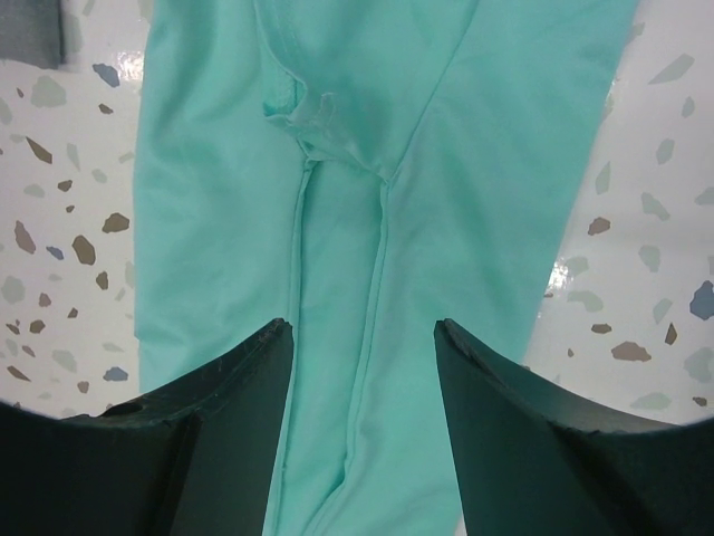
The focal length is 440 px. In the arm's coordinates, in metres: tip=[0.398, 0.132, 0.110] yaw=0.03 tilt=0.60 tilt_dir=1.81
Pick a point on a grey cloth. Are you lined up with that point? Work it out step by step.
Grey cloth: pixel (30, 22)
Spot straight below the gripper: (387, 261)
Offset right in the image ≈ -0.170 m
Offset up in the image ≈ 0.116 m
Image right, in the arm's axes = (cos(yaw), sin(yaw)) = (cos(0.03), sin(0.03)) = (1.000, 0.030)
Image up, in the arm's axes = (-sin(yaw), cos(yaw)) = (-0.030, 1.000)
Move = offset right * image right + offset up * image up = -0.170 * (1.000, 0.030) + 0.116 * (-0.030, 1.000) = (-0.173, 0.111) m
New position = tip + move = (0.398, 0.132) + (-0.173, 0.111) = (0.225, 0.243) m
Distance to move = sqrt((-0.173)^2 + 0.111^2) = 0.206 m
Lined up (within 0.02 m)? 0.206 >= 0.02, so no
